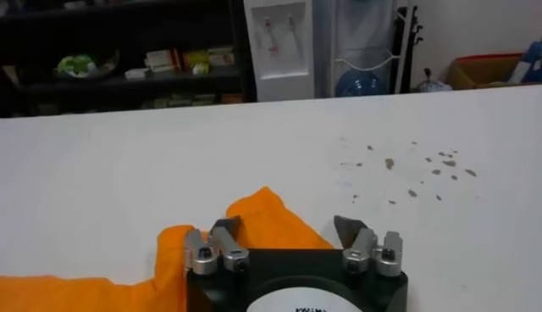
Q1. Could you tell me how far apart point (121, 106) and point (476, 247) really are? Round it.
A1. 212 cm

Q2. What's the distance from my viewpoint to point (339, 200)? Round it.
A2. 24 cm

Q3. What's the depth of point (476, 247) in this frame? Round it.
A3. 19 cm

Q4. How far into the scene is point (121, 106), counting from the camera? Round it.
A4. 189 cm

